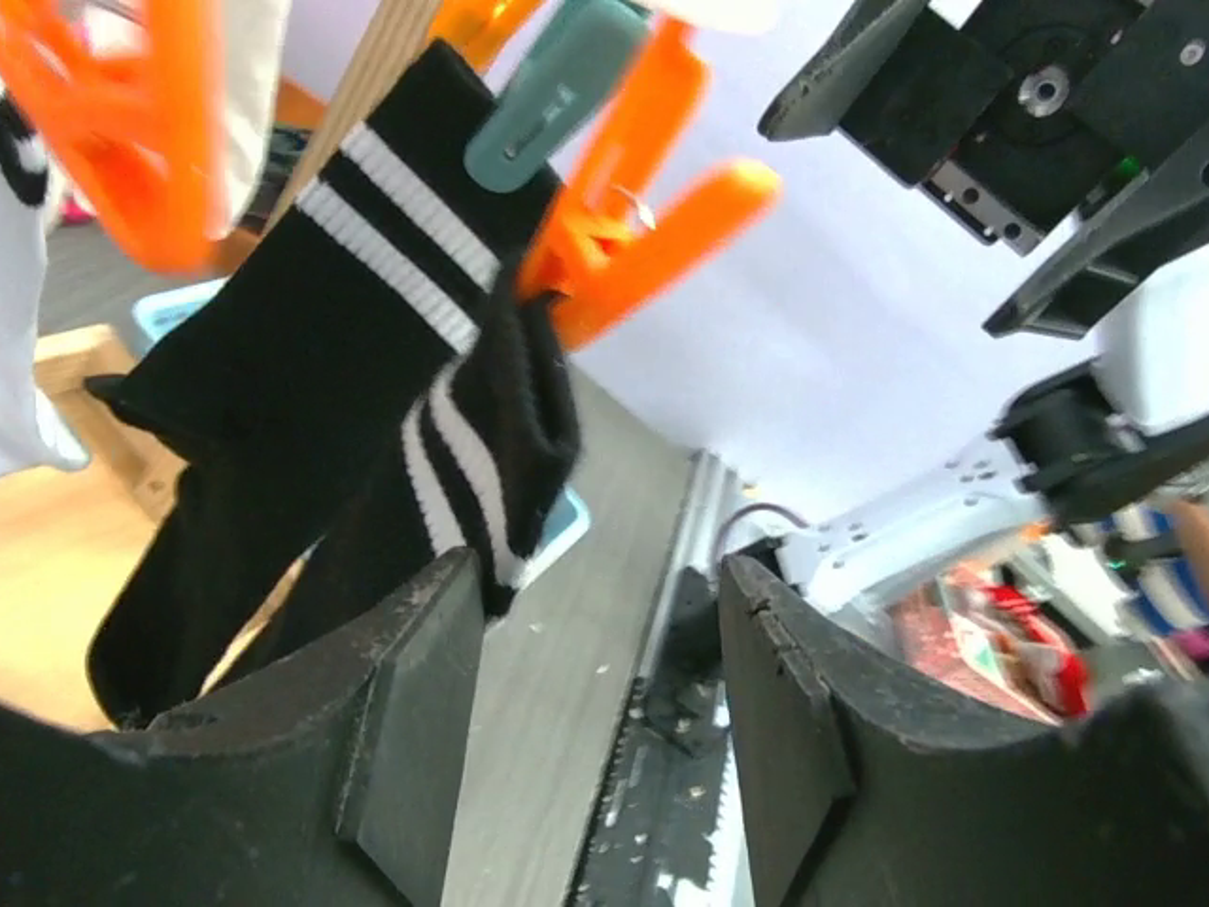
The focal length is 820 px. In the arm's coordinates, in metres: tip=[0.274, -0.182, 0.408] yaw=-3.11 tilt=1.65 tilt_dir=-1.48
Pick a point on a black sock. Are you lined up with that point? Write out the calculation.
Black sock: pixel (467, 480)
Where the gripper would land if lowered vertically: below the picture
Gap right in the picture: about -0.024 m
Gap up in the picture: about 0.014 m
Picture right, in the arm's axes = (cos(yaw), sin(yaw)) = (cos(-3.11), sin(-3.11)) = (-1.000, -0.032)
Picture up, in the arm's axes = (-sin(yaw), cos(yaw)) = (0.032, -1.000)
Move = gap right * picture right + gap up * picture up = -0.024 * (-1.000, -0.032) + 0.014 * (0.032, -1.000) = (0.024, -0.013) m
Target = tip + move = (0.274, -0.182) + (0.024, -0.013) = (0.298, -0.195) m
Length of the move = sqrt(0.024^2 + (-0.013)^2) = 0.027 m
Lined up (within 0.02 m)? 0.027 >= 0.02, so no
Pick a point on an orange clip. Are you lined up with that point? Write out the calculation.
Orange clip: pixel (584, 246)
Where the gripper would land if lowered vertically: below the picture
Gap right in the picture: about -0.029 m
Gap up in the picture: about 0.026 m
Picture right, in the arm's axes = (cos(yaw), sin(yaw)) = (cos(-3.11), sin(-3.11)) = (-1.000, -0.032)
Picture up, in the arm's axes = (-sin(yaw), cos(yaw)) = (0.032, -1.000)
Move = gap right * picture right + gap up * picture up = -0.029 * (-1.000, -0.032) + 0.026 * (0.032, -1.000) = (0.030, -0.025) m
Target = tip + move = (0.274, -0.182) + (0.030, -0.025) = (0.304, -0.207) m
Length of the move = sqrt(0.030^2 + (-0.025)^2) = 0.039 m
Lined up (within 0.02 m)? 0.039 >= 0.02, so no
